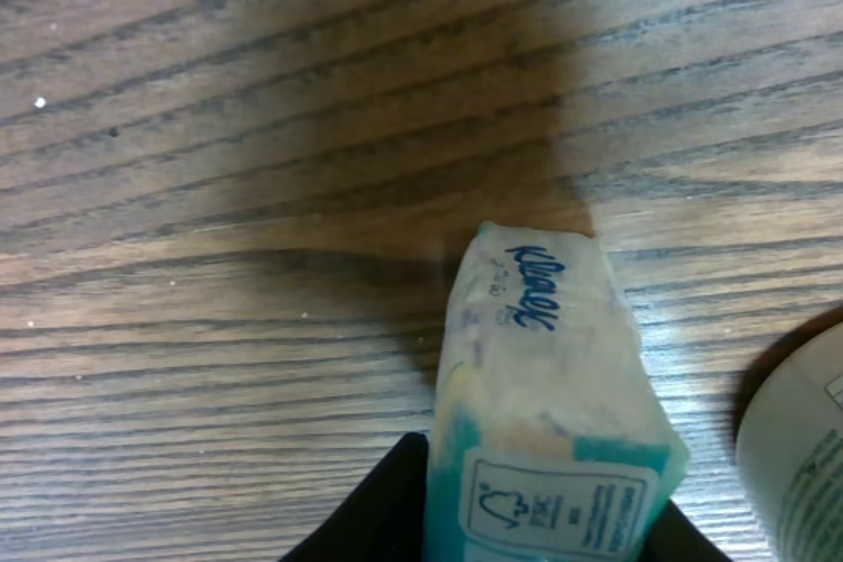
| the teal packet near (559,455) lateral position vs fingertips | 0.3 inches to the right. |
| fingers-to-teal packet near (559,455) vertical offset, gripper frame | 1.2 inches up. |
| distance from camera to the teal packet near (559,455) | 2.2 inches. |
